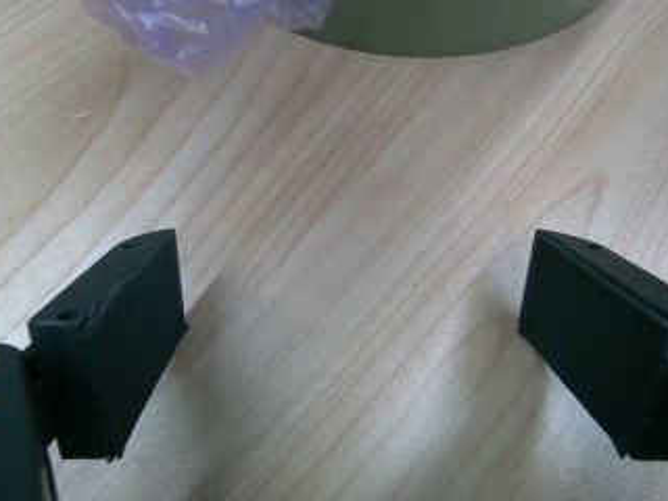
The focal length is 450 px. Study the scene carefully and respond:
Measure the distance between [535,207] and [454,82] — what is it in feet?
0.147

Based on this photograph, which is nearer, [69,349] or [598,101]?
[69,349]

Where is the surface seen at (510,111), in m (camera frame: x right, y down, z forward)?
(0.050, -0.039, 0.130)

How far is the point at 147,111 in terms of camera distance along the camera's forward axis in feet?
0.417

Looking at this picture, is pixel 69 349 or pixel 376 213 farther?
pixel 376 213

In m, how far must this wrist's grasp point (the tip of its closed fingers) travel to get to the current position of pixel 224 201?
0.039

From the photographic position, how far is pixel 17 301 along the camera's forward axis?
0.104 m

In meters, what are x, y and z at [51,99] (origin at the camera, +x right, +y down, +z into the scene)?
(-0.083, -0.044, 0.128)

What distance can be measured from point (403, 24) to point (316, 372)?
0.096m

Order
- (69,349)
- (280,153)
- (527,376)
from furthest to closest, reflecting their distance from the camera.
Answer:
1. (280,153)
2. (527,376)
3. (69,349)

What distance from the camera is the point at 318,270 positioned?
0.358 feet

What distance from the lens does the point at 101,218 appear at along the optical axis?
0.113 m

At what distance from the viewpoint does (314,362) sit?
10.0cm

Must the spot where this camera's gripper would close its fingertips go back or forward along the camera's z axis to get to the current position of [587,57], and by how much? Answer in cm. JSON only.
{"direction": "forward", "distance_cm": 2.6}

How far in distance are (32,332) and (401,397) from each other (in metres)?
0.070

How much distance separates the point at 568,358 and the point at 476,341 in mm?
26

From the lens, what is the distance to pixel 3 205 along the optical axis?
0.374 feet

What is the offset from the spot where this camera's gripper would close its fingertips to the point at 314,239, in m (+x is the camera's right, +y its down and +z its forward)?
(-0.010, -0.010, -0.001)

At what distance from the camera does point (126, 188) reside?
0.117m

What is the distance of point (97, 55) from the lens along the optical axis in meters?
0.135

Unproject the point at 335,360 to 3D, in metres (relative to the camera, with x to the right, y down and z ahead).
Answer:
(0.000, 0.024, 0.100)

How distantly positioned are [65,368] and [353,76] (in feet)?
0.357

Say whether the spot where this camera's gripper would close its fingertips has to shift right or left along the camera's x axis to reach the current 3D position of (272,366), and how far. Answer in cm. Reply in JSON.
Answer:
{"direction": "left", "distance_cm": 1.9}

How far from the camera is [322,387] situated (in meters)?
0.098

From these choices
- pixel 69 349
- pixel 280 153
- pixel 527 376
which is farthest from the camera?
pixel 280 153

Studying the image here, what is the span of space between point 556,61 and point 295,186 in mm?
90

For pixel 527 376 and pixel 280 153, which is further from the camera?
pixel 280 153
